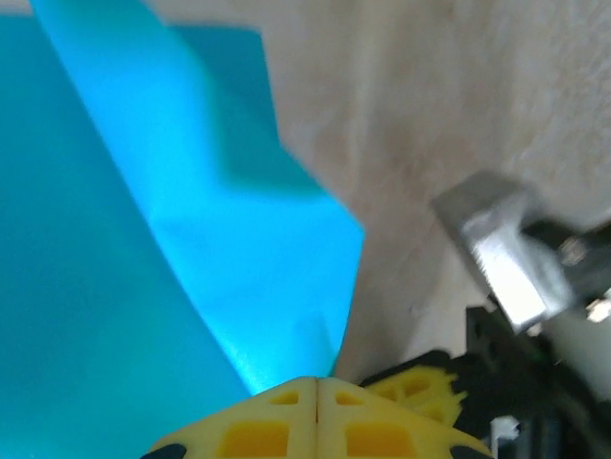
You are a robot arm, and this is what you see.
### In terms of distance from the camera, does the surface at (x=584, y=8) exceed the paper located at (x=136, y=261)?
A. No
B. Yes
B

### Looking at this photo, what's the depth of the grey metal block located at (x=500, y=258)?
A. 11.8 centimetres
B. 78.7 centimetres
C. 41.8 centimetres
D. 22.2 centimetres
A

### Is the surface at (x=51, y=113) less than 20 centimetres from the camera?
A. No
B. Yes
B

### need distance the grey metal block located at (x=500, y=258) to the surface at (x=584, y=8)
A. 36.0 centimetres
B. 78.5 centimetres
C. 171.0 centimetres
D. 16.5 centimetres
A

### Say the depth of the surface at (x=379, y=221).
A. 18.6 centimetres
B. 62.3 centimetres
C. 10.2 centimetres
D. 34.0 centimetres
A

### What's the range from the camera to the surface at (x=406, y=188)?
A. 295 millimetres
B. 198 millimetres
B

